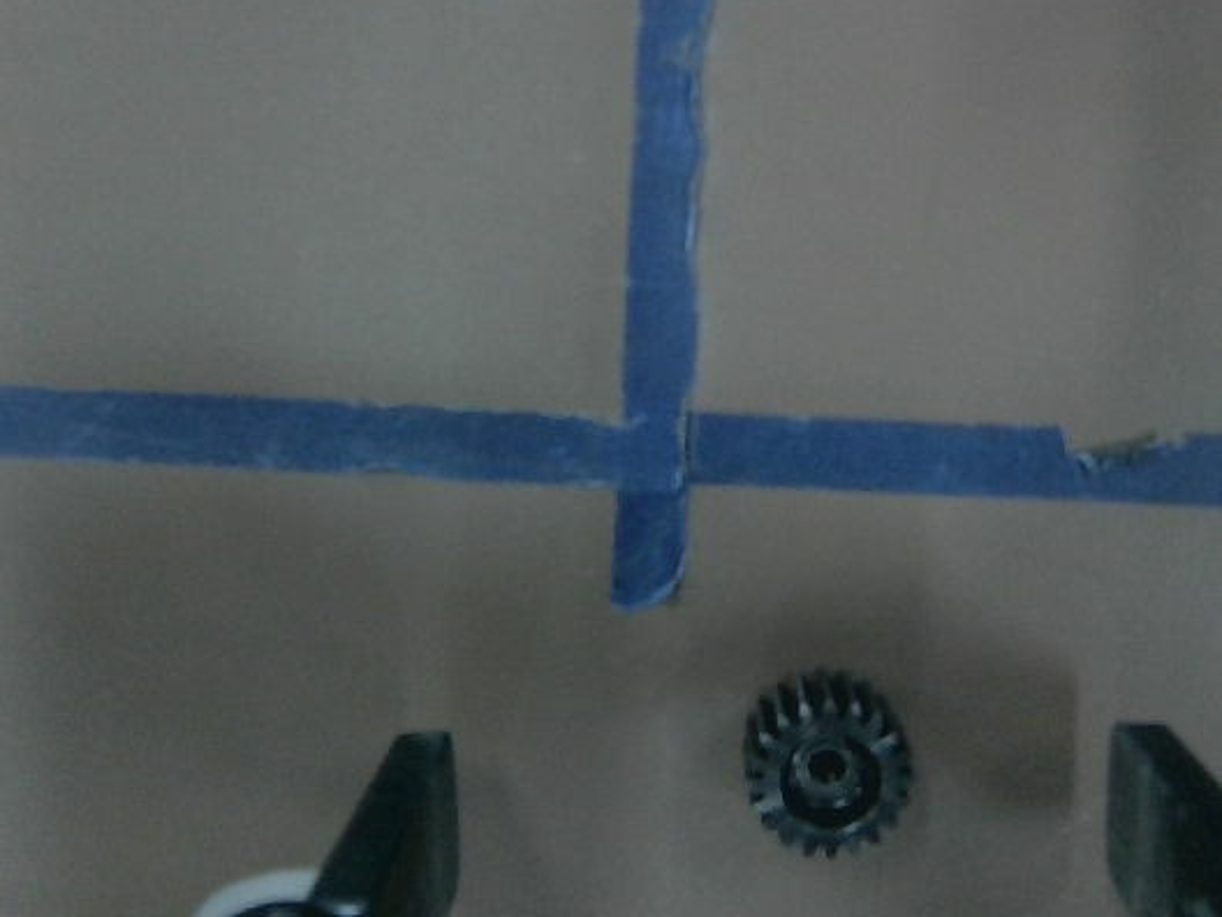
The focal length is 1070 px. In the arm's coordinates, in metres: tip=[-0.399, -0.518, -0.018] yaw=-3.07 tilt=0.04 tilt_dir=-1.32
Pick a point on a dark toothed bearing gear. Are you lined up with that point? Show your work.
Dark toothed bearing gear: pixel (829, 765)
Spot straight below the gripper: (774, 750)
Offset right in the picture ≈ 0.007 m
Offset up in the picture ≈ 0.004 m
Picture right, in the arm's axes = (cos(yaw), sin(yaw)) = (cos(-3.07), sin(-3.07)) = (-0.997, -0.072)
Picture up, in the arm's axes = (-sin(yaw), cos(yaw)) = (0.072, -0.997)
Move = offset right * picture right + offset up * picture up = 0.007 * (-0.997, -0.072) + 0.004 * (0.072, -0.997) = (-0.007, -0.004) m
New position = tip + move = (-0.399, -0.518) + (-0.007, -0.004) = (-0.406, -0.522) m
Length of the move = sqrt((-0.007)^2 + (-0.004)^2) = 0.008 m
Lined up (within 0.02 m)? 0.008 < 0.02, so yes
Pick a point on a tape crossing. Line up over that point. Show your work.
Tape crossing: pixel (658, 443)
Spot straight below the gripper: (774, 750)
Offset right in the picture ≈ -0.016 m
Offset up in the picture ≈ 0.048 m
Picture right, in the arm's axes = (cos(yaw), sin(yaw)) = (cos(-3.07), sin(-3.07)) = (-0.997, -0.072)
Picture up, in the arm's axes = (-sin(yaw), cos(yaw)) = (0.072, -0.997)
Move = offset right * picture right + offset up * picture up = -0.016 * (-0.997, -0.072) + 0.048 * (0.072, -0.997) = (0.019, -0.047) m
New position = tip + move = (-0.399, -0.518) + (0.019, -0.047) = (-0.380, -0.565) m
Length of the move = sqrt(0.019^2 + (-0.047)^2) = 0.051 m
Lined up already (within 0.02 m)? 0.051 >= 0.02, so no
